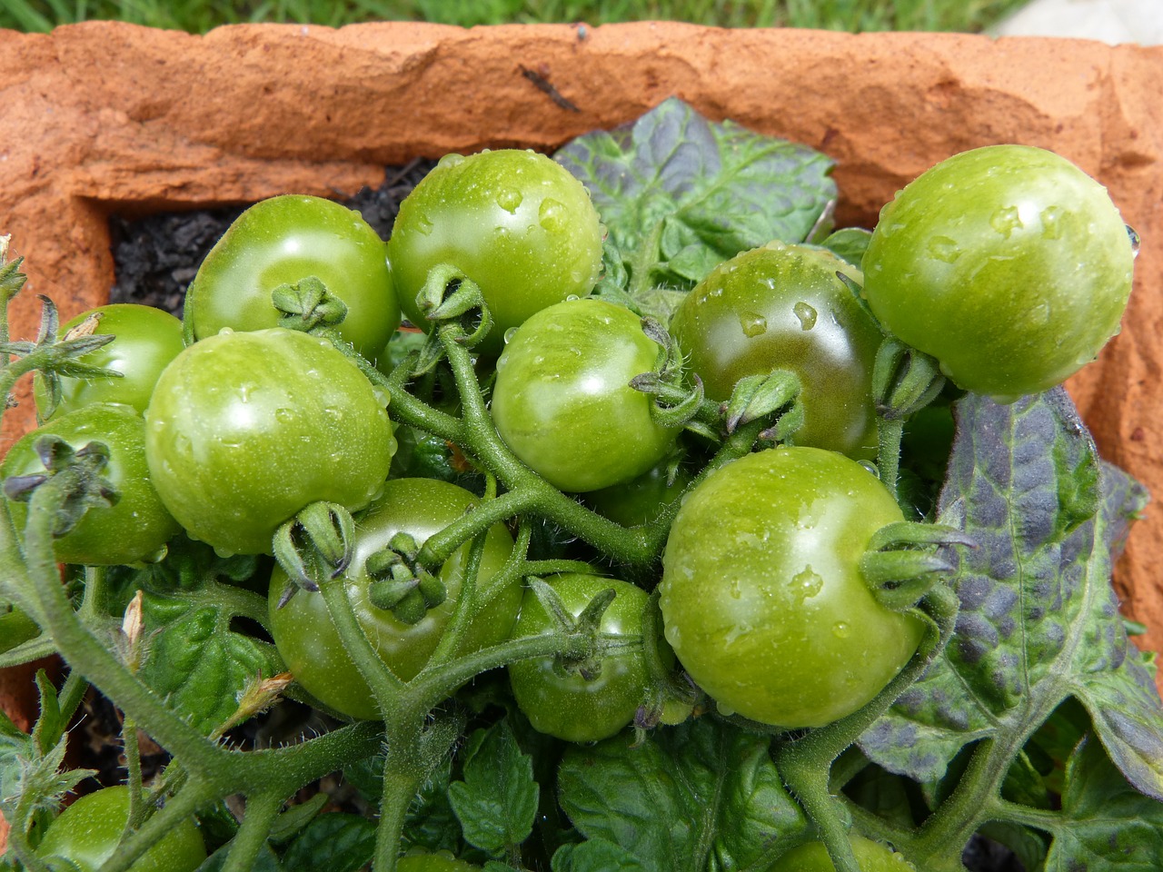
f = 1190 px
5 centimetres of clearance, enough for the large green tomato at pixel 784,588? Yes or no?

yes

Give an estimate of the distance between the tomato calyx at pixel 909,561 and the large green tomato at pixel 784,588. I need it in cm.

1.5

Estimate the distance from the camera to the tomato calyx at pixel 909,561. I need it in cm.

13.6

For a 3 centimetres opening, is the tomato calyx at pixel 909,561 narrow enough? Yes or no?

yes

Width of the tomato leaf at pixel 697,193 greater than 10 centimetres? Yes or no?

no

